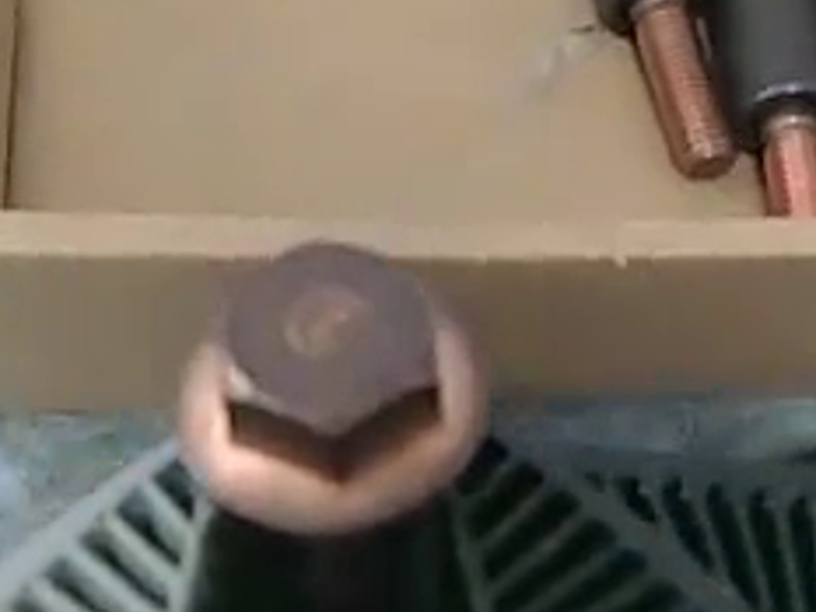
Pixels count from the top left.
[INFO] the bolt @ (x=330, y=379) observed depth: 10.4 centimetres
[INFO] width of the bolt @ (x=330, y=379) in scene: 1.9 centimetres
